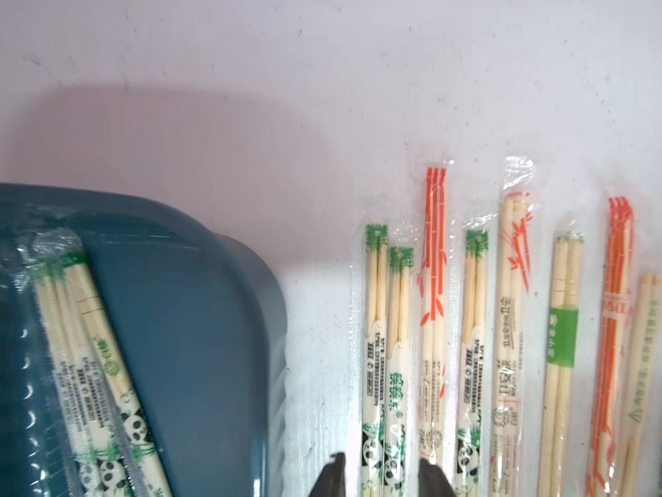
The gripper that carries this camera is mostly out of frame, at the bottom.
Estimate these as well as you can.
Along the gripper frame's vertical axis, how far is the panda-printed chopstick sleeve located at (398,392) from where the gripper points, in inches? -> 1.4 inches down
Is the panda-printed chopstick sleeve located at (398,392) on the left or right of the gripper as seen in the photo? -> Right
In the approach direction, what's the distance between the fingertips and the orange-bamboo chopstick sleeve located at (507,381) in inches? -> 2.8 inches
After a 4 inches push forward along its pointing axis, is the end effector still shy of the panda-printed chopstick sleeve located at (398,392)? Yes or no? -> No
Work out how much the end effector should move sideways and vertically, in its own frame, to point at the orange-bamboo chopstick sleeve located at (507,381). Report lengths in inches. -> 2.6 inches right, then 1.1 inches down
